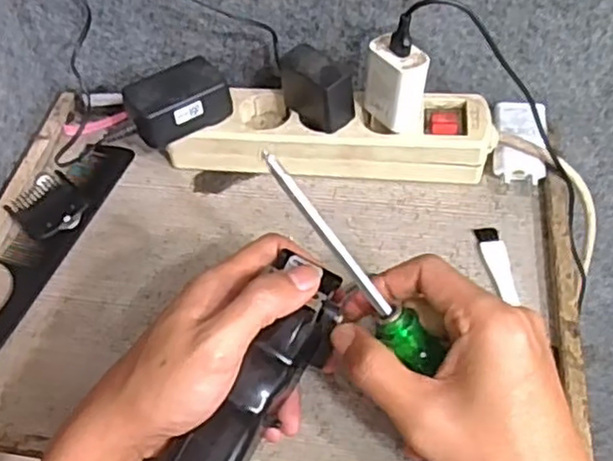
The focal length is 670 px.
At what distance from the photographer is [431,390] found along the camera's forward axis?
0.307 meters

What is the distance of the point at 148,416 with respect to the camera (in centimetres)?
31.9

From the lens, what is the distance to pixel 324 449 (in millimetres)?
370

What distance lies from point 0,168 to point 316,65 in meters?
0.250

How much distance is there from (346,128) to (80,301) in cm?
21.5

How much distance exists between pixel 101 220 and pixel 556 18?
341mm

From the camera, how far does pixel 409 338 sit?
32.8 cm

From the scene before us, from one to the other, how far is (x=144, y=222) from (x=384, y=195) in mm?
172

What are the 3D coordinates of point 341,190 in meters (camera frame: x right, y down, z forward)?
(0.025, -0.029, 0.487)

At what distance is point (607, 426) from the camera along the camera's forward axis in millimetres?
870

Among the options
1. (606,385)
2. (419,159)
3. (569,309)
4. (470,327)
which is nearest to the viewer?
(470,327)

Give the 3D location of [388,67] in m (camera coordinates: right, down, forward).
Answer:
(0.052, -0.104, 0.431)

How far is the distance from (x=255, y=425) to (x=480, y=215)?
0.720 ft

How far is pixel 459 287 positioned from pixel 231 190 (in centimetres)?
22.4

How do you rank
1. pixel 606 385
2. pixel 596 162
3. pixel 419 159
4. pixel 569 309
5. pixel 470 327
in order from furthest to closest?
pixel 606 385
pixel 596 162
pixel 419 159
pixel 569 309
pixel 470 327

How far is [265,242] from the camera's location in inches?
14.93

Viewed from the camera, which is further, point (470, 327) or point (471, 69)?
point (471, 69)

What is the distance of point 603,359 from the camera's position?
0.764m

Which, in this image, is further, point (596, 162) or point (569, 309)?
point (596, 162)

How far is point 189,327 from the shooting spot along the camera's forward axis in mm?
328

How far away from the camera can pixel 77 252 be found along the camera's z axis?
463 millimetres

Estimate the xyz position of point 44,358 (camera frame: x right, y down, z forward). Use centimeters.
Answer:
(-16.4, 8.0, 41.4)

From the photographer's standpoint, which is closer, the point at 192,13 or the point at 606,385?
the point at 192,13
